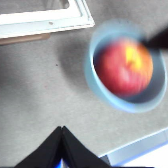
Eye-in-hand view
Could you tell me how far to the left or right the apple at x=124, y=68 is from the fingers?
Right by 93 mm.

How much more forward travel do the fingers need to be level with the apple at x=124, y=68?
162 mm.

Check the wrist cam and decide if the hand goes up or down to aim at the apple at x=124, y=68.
Up.

